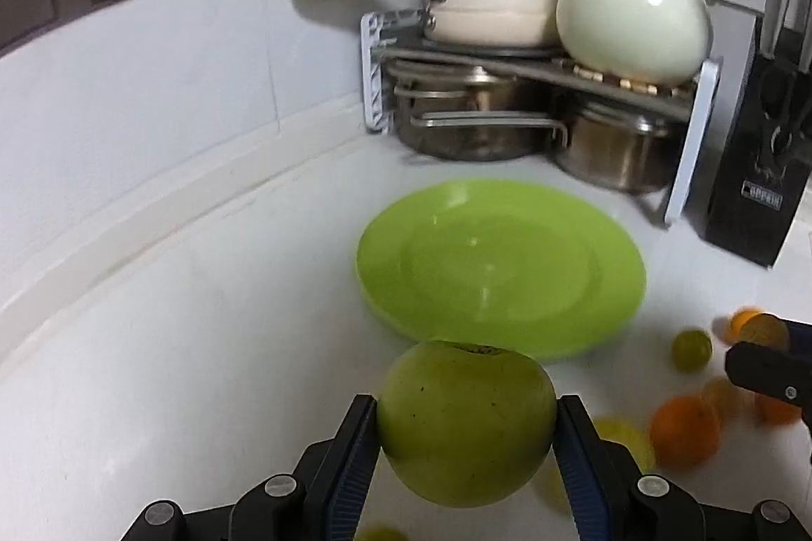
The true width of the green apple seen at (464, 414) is 1.7 inches.
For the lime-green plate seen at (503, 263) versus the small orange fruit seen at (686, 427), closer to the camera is the small orange fruit.
